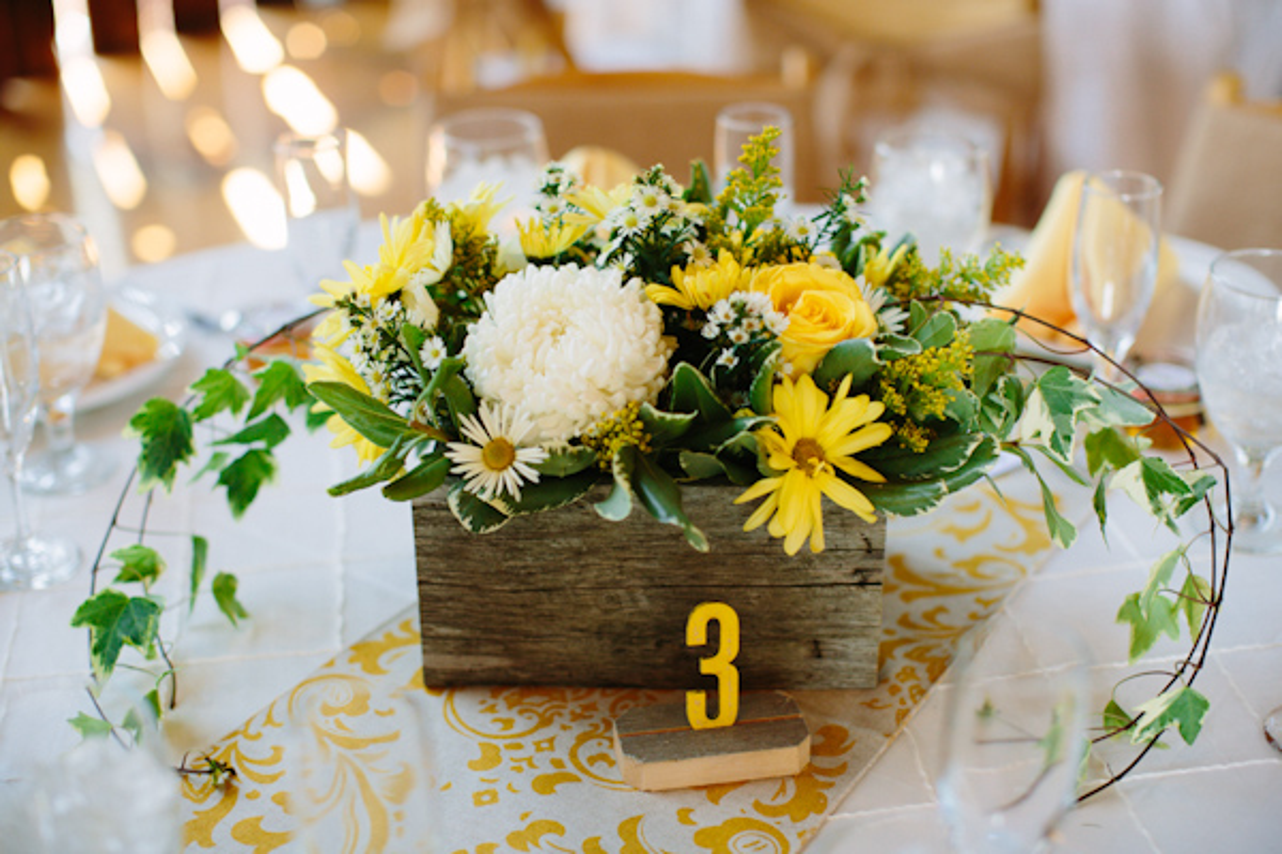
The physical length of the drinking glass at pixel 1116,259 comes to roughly 0.5 feet.
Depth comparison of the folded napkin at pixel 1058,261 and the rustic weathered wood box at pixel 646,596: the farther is the folded napkin.
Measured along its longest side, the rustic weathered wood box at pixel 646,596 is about 1.0 feet.
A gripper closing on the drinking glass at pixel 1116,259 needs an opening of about 0.2 feet.
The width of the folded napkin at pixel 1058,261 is 0.4 feet.
